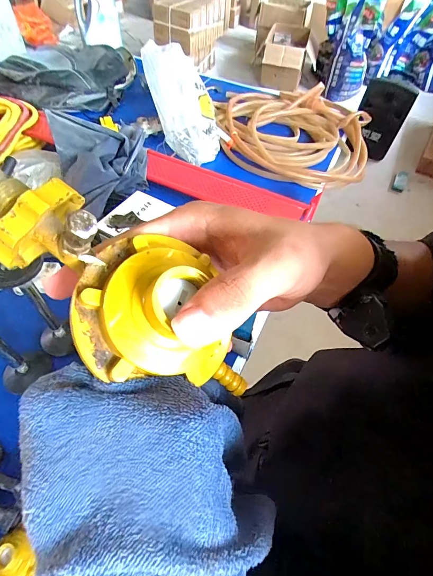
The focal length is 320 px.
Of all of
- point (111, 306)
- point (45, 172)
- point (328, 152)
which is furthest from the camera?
point (328, 152)

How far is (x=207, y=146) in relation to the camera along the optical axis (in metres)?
1.248

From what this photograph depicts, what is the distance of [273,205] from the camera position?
3.330 feet

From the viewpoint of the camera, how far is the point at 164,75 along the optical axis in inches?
44.94

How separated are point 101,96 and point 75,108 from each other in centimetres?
13.6

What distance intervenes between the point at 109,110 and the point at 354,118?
1.166 metres

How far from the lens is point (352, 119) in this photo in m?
1.492

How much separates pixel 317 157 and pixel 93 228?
1330 millimetres

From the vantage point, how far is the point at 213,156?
49.18 inches

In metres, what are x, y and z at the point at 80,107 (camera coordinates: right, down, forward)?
(-0.632, -0.844, 1.484)

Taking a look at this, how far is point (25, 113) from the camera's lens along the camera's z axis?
1262 mm

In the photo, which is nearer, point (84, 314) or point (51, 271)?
point (84, 314)

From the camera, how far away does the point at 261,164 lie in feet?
3.898

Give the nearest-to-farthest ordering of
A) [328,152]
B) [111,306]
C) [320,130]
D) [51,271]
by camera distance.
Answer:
[111,306] → [51,271] → [328,152] → [320,130]

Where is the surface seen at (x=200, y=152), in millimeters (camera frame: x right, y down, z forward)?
(-59, -515, 1209)

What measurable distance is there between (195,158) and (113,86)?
0.730 metres

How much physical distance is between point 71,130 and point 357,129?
1.364 metres

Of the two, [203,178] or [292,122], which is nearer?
[203,178]

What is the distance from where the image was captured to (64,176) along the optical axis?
98.6 centimetres

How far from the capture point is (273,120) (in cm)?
139.9

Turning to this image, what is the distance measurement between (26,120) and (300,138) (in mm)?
1107

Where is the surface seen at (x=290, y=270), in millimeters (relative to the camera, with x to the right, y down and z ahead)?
(35, -8, 150)
